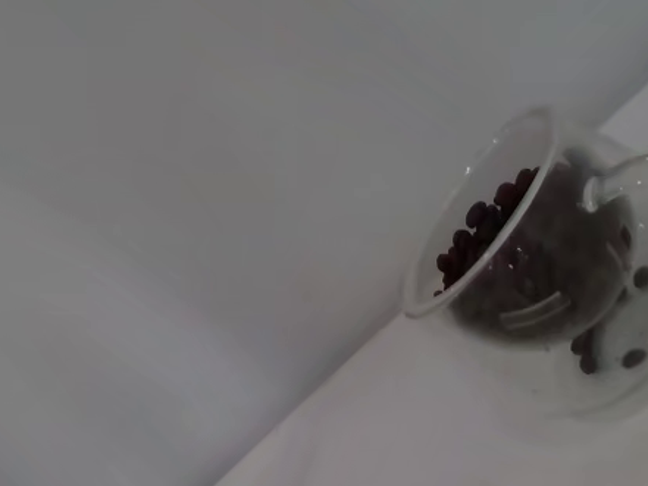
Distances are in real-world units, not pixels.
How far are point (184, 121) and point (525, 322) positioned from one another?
1.009ft

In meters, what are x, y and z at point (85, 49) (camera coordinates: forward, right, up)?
(0.532, -0.139, 0.114)

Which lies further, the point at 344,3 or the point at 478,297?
the point at 344,3

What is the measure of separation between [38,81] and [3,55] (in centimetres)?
2.4

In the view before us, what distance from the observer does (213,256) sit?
2.031 ft

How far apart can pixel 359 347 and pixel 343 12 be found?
0.260 m

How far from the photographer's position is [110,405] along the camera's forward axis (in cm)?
74.9

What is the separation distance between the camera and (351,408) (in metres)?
0.565

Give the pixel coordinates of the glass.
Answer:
(589,285)

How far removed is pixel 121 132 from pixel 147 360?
21.0cm

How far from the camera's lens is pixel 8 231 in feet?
2.112

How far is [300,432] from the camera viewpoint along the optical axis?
0.638 metres

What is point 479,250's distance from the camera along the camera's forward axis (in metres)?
0.311

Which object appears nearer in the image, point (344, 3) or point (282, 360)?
point (344, 3)

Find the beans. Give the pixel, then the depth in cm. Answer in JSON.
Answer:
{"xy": [494, 228], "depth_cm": 31.5}

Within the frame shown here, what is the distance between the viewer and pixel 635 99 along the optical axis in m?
0.446

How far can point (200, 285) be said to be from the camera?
0.640 m

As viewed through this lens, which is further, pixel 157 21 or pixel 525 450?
pixel 157 21

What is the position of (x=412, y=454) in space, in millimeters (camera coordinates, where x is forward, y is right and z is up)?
(446, 44, -105)
